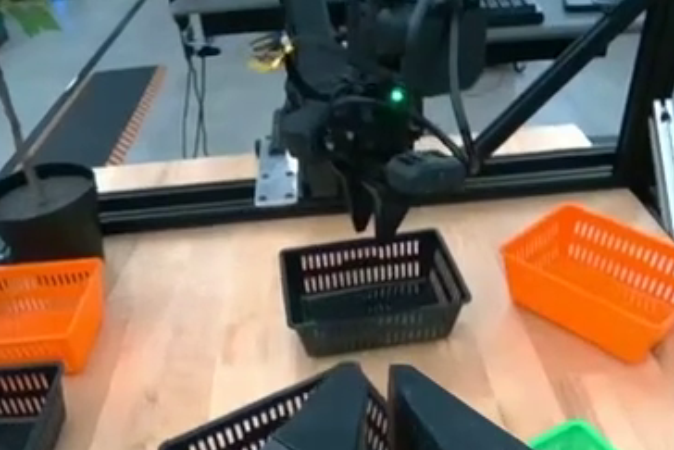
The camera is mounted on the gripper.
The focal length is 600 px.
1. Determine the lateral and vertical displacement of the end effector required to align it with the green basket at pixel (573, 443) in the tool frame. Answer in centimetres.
15.6 centimetres to the right, then 17.5 centimetres down
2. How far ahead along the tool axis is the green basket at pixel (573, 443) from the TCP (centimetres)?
24.3 centimetres
